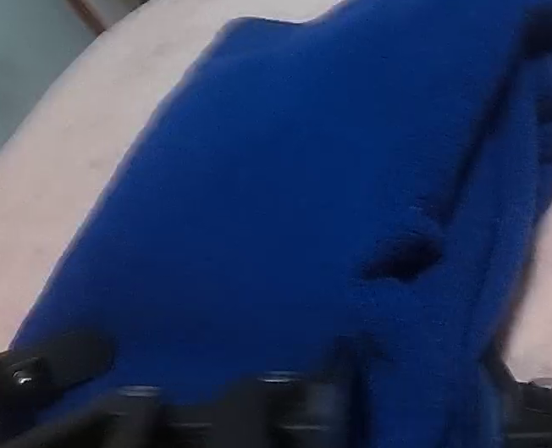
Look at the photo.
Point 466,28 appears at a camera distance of 18.0 centimetres.
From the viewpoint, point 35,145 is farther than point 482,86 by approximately 47.0 centimetres.
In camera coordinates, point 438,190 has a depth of 15.1 centimetres.
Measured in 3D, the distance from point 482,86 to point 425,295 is 6.1 centimetres.
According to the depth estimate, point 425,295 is 14.5 centimetres from the camera.
